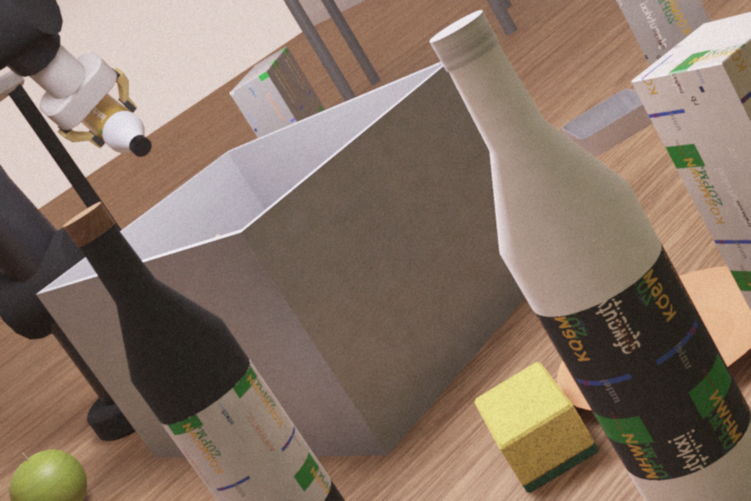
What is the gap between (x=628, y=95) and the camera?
134.2 cm

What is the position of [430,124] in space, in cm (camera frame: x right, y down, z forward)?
(4.9, -11.3, 96.5)

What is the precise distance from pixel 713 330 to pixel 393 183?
29.9 centimetres

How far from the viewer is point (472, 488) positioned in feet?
2.495

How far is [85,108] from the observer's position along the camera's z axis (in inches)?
60.15

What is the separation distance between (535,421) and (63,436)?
0.926 m

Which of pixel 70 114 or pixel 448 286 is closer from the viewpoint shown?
pixel 448 286

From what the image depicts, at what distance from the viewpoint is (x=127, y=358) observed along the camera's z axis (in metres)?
0.745

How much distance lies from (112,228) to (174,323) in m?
0.077

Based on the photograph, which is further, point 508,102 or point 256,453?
point 256,453

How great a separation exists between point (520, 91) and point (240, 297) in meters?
0.403

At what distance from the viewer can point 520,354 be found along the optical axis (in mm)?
908

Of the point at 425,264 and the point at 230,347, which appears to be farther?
the point at 425,264

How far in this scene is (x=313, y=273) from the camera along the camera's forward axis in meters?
0.858

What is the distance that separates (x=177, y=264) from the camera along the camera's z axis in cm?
90.8

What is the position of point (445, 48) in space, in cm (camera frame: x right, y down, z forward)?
(3.4, -9.9, 52.9)

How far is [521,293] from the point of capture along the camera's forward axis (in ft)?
3.302

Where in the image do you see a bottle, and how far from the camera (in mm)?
[118, 127], 1565 mm
